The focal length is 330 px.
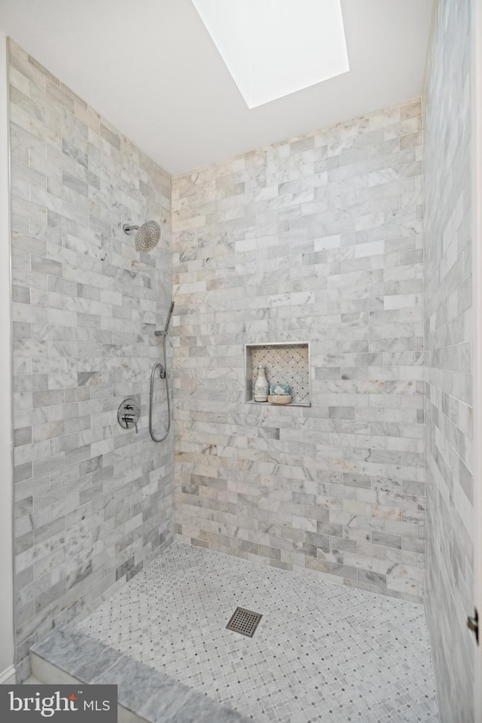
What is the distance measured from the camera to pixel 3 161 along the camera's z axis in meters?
1.42

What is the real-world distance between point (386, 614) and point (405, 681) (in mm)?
372

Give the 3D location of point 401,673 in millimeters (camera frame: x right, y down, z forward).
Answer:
(691, 1341, 1414)

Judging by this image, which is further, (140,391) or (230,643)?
(140,391)

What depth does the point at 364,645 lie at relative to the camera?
5.10 feet

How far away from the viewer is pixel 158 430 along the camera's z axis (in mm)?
2348

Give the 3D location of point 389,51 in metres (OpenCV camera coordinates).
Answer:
(0.70, -1.46, 1.55)

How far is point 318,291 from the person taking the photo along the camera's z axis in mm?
2045

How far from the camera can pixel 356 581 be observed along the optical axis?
1.95 m

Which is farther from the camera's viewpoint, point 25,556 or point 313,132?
point 313,132

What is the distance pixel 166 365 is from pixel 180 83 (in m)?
1.66

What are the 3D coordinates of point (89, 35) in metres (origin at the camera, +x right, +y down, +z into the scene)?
(-0.67, -1.45, 1.46)

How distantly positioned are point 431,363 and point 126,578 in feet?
6.96

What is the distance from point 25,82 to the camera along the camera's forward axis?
152 cm

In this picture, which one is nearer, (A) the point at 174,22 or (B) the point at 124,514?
(A) the point at 174,22

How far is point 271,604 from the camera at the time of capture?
184 cm

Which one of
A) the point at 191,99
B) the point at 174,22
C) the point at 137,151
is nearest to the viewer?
the point at 174,22

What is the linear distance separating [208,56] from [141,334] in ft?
4.94

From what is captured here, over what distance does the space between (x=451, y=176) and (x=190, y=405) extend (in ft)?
6.53

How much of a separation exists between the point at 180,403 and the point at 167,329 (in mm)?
565

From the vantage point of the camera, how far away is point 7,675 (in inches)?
53.9

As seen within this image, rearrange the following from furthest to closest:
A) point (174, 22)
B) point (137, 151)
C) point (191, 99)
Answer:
1. point (137, 151)
2. point (191, 99)
3. point (174, 22)

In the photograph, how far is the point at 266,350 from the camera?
235 centimetres
